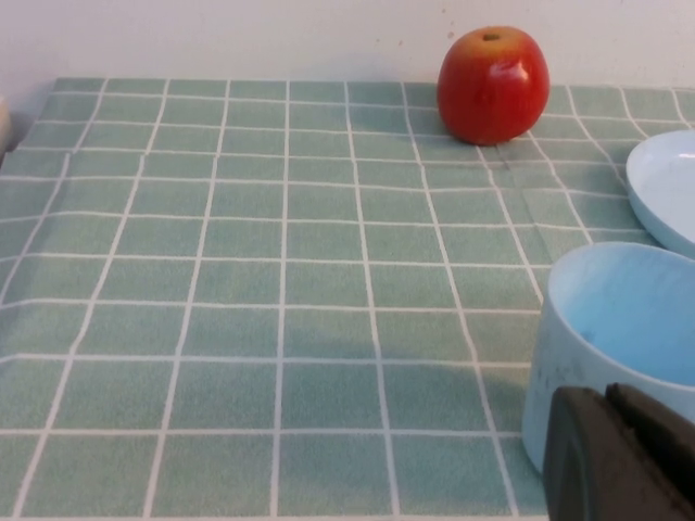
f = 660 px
Where in the image do you see the cup, and how far from the camera (in inches)?
=> column 623, row 337, 12 in
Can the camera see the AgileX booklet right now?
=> no
